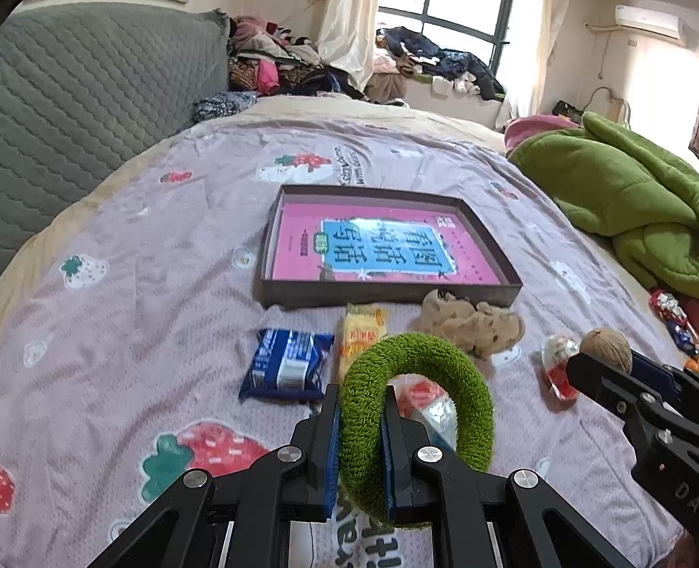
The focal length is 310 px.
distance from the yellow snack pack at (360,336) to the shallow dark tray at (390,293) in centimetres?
7.7 centimeters
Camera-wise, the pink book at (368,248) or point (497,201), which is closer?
the pink book at (368,248)
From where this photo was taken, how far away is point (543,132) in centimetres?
71.8 centimeters
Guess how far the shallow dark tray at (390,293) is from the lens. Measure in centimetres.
32.0 centimeters
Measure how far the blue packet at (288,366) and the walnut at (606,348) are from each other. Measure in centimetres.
21.7 centimeters
